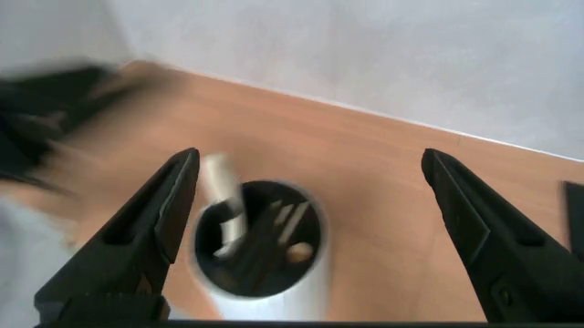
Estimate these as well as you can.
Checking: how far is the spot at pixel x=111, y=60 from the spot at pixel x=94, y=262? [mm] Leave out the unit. 1186
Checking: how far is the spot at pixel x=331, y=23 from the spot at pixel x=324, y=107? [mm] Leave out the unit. 231
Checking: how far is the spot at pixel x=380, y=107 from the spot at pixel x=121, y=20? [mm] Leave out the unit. 903
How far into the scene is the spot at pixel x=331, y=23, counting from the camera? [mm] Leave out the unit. 650
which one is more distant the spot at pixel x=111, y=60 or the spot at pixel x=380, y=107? spot at pixel x=111, y=60
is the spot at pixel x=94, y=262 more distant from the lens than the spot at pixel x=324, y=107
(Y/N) N
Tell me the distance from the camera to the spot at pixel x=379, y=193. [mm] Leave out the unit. 598
